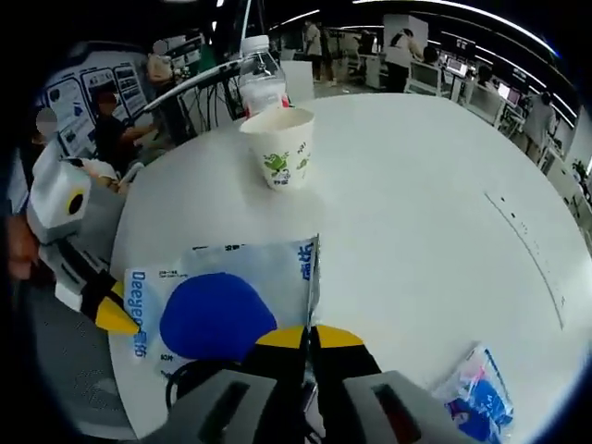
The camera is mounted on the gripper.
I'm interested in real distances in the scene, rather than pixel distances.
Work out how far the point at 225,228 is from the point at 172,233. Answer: 80 mm
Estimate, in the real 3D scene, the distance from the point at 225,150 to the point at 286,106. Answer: 160 mm
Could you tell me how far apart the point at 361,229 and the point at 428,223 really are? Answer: 81 mm
